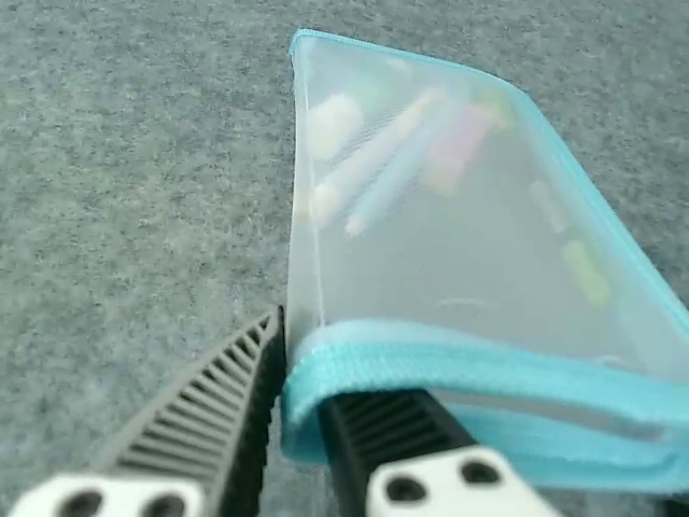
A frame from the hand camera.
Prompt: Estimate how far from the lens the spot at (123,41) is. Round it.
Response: Around 0.29 m.

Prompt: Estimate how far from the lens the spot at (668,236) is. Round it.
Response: Around 0.24 m.

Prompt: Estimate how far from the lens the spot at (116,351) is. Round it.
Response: Around 0.20 m.

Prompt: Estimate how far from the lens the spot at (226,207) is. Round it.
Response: Around 0.24 m.

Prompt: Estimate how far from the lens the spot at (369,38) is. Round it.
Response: Around 0.31 m.

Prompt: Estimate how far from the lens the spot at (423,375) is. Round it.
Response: Around 0.10 m.

